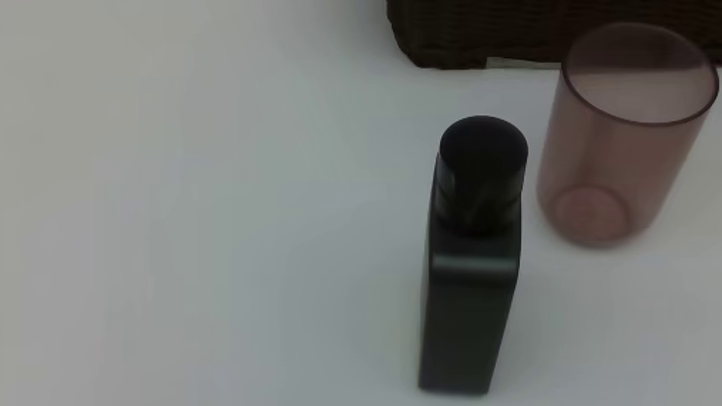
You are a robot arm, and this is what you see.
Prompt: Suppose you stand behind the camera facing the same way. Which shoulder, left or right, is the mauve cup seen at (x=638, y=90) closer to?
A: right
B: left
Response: A

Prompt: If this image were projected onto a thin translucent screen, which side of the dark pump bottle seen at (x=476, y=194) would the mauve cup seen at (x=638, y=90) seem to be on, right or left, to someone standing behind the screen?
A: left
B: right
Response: A

